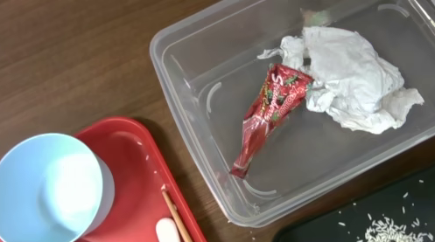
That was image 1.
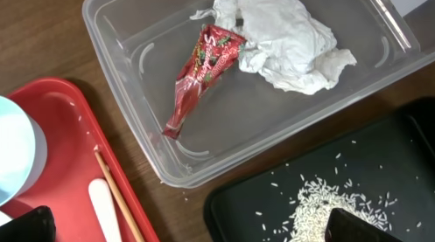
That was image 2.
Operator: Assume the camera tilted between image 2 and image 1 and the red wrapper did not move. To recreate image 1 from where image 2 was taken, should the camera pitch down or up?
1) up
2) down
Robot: 1
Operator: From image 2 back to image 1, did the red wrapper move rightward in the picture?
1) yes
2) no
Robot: 1
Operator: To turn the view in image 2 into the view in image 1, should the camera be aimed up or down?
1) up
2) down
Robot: 1
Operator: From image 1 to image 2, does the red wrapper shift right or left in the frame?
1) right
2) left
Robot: 2
